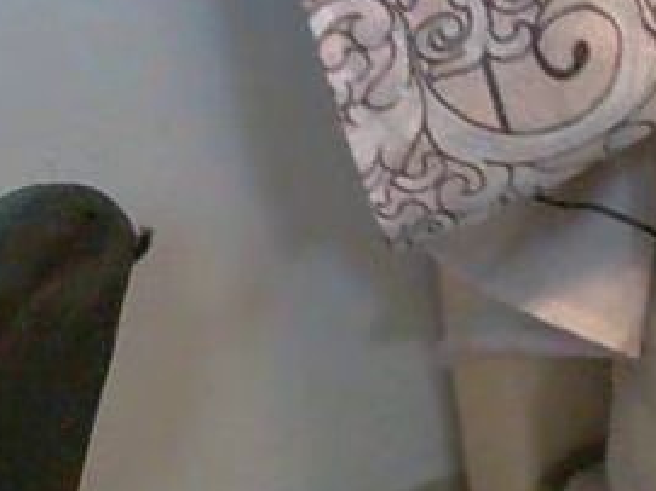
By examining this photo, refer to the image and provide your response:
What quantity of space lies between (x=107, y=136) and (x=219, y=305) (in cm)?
15.9

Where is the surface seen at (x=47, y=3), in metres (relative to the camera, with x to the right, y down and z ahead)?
(-0.148, -0.128, 0.512)

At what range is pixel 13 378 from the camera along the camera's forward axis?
0.075 meters

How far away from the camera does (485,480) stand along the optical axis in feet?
2.569

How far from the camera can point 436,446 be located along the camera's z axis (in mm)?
837

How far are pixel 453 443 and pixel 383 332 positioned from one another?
0.153m

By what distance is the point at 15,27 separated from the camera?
51.7cm

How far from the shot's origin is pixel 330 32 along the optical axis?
12.43 inches

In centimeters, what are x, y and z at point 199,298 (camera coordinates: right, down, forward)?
(-8.5, 3.4, 66.7)

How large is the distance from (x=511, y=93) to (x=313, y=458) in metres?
0.542

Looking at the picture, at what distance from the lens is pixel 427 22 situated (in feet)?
1.033

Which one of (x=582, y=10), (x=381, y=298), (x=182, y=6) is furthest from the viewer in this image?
(x=381, y=298)

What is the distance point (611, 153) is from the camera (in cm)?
35.0

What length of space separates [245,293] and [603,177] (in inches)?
13.19

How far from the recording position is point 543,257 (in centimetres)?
40.9

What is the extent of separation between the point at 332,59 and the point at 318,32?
10 mm

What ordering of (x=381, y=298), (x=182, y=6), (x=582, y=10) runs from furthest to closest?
(x=381, y=298) → (x=182, y=6) → (x=582, y=10)

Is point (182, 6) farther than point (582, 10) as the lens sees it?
Yes

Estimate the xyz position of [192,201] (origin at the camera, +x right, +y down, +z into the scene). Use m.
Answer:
(-0.083, -0.028, 0.609)

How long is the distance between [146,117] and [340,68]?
0.269 m

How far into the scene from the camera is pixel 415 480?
856mm

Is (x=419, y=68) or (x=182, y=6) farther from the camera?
(x=182, y=6)
